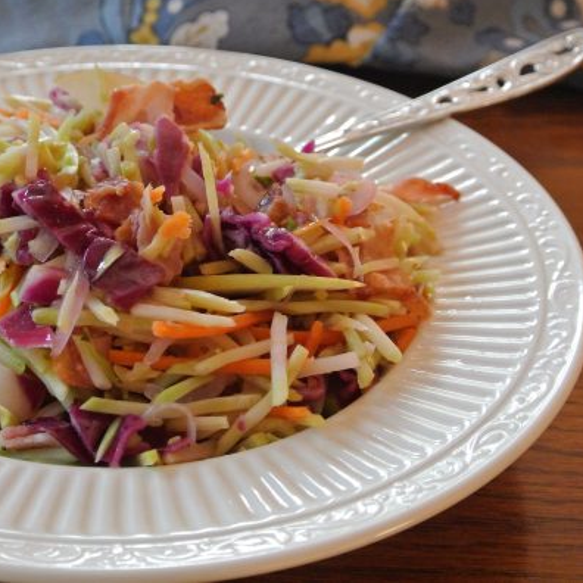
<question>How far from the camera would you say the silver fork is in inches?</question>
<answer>19.5 inches.</answer>
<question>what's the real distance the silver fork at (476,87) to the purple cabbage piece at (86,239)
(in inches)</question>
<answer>6.9 inches.</answer>
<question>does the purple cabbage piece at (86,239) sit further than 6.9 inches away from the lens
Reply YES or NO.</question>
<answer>YES.</answer>
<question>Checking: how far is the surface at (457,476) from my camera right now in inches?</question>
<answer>13.4 inches.</answer>
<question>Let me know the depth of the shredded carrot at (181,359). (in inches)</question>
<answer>15.0 inches.</answer>
